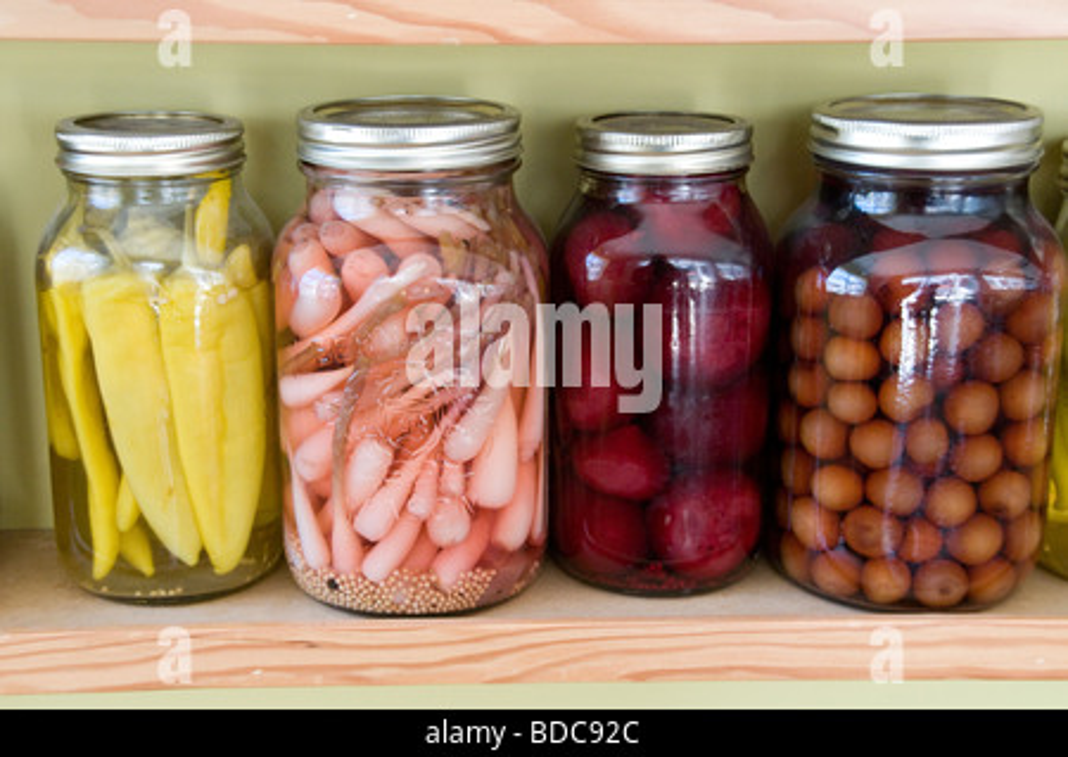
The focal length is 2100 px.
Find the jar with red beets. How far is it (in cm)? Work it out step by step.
Pixel: (684, 345)
Edges: (656, 592), (665, 112)
Size in pixels = √((665 - 656)² + (592 - 112)²) = 480 px
True size ≈ 18.6 cm
Depth = focal length × true size / size in pixels = 2100 × 18.6 / 480 = 81.4 cm
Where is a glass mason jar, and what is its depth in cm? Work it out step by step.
Pixel: (409, 359)
Edges: (409, 98), (414, 611)
Size in pixels = √((414 - 409)² + (611 - 98)²) = 513 px
True size ≈ 19.5 cm
Depth = focal length × true size / size in pixels = 2100 × 19.5 / 513 = 79.8 cm
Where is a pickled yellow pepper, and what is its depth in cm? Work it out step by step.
Pixel: (217, 385)
Edges: (212, 186), (226, 570)
Size in pixels = √((226 - 212)² + (570 - 186)²) = 384 px
True size ≈ 14.9 cm
Depth = focal length × true size / size in pixels = 2100 × 14.9 / 384 = 81.5 cm
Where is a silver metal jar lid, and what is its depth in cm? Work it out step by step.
Pixel: (926, 131)
Edges: (810, 131), (1040, 134)
Size in pixels = √((1040 - 810)² + (134 - 131)²) = 230 px
True size ≈ 8.6 cm
Depth = focal length × true size / size in pixels = 2100 × 8.6 / 230 = 78.5 cm
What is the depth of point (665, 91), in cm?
87.8
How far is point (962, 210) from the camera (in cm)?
79.7
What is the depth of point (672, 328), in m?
0.805
